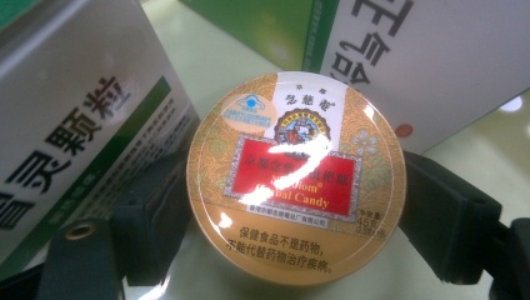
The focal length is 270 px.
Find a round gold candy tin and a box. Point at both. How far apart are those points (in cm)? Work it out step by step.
Round gold candy tin: pixel (296, 181), depth ≈ 7.4 cm
Box: pixel (431, 55), depth ≈ 7.0 cm
Offset in the image plane ≈ 4.8 cm
Depth offset = 7.4 - 7.0 = 0.4 cm
Distance = √(offset in the image plane² + depth offset²) = √(4.8² + 0.4²) = 4.8 cm
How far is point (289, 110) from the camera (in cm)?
7.9
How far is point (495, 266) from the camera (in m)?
0.063
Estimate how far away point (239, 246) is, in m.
0.071
